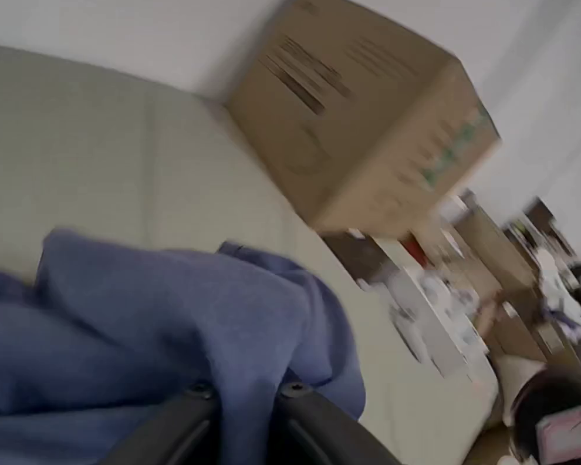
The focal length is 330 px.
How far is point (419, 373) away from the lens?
62.9 cm

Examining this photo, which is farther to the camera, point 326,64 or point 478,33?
point 478,33

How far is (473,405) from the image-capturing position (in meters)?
0.679

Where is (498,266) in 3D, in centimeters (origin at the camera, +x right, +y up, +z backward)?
(98.2, -15.7, -138.6)

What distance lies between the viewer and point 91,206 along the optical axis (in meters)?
0.407

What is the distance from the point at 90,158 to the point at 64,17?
489 millimetres

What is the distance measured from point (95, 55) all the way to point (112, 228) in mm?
631

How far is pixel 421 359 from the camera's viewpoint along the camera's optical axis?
66.1cm

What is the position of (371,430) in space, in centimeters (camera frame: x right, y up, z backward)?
(12.8, -29.0, -43.3)

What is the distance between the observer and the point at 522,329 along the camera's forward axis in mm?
1165

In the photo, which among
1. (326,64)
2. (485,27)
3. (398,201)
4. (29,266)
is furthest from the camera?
(485,27)

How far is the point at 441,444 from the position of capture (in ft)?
1.654

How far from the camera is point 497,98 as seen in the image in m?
1.537

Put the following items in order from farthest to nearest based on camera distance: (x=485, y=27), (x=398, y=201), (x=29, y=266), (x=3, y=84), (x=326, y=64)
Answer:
(x=485, y=27) > (x=398, y=201) > (x=326, y=64) > (x=3, y=84) > (x=29, y=266)

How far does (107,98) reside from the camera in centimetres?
65.1

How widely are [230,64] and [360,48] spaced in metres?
0.482

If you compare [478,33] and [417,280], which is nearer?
[417,280]

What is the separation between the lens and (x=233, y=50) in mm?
942

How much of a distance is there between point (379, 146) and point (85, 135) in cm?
56.2

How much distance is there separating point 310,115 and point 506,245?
1.226 meters

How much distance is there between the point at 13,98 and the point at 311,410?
697 mm

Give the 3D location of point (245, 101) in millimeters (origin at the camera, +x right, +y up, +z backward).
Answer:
(-124, 376, -905)

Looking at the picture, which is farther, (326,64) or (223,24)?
(223,24)
